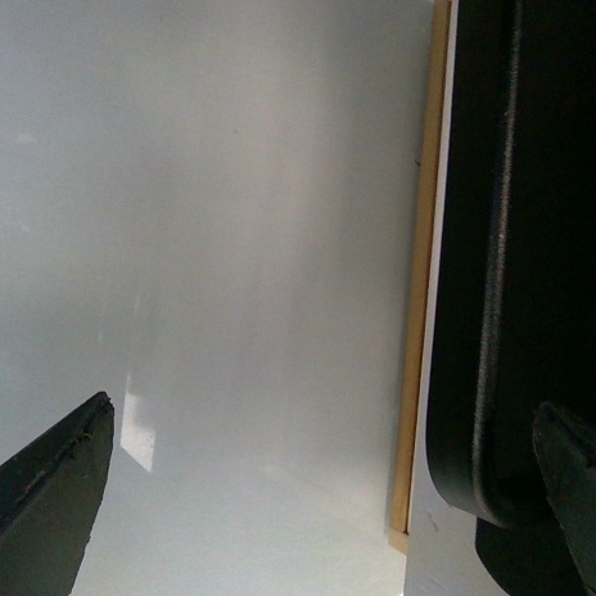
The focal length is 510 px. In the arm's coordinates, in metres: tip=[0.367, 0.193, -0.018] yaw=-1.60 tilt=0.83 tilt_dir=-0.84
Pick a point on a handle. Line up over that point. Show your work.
Handle: at (514, 243)
Going straight down, the gripper lands at: (83, 352)
Offset right in the image ~ 0.032 m
Offset up in the image ~ 0.035 m
Image right, in the arm's axes = (cos(yaw), sin(yaw)) = (cos(-1.60), sin(-1.60)) = (-0.029, -1.000)
Image up, in the arm's axes = (-sin(yaw), cos(yaw)) = (1.000, -0.029)
Move = offset right * image right + offset up * image up = 0.032 * (-0.029, -1.000) + 0.035 * (1.000, -0.029) = (0.034, -0.033) m
New position = tip + move = (0.367, 0.193) + (0.034, -0.033) = (0.401, 0.160) m
Length of the move = sqrt(0.034**2 + (-0.033)**2) = 0.047 m
Lined up to begin with (within 0.02 m)? 0.047 >= 0.02, so no
